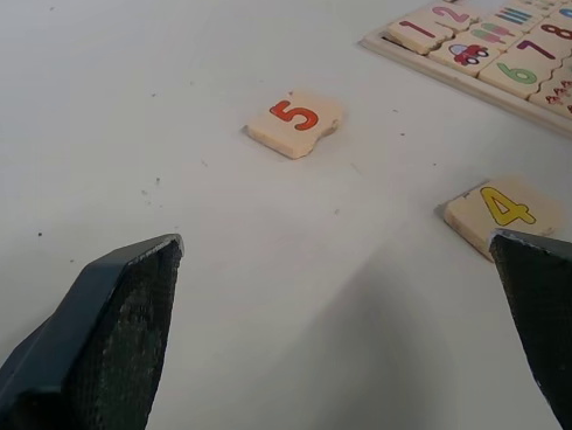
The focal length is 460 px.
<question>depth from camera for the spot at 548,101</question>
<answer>8.5 in</answer>
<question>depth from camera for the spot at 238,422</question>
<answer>4.4 in</answer>
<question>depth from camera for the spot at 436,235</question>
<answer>6.2 in</answer>
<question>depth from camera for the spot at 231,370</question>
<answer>4.7 in</answer>
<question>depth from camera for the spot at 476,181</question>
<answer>7.1 in</answer>
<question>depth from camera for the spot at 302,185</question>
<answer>6.7 in</answer>
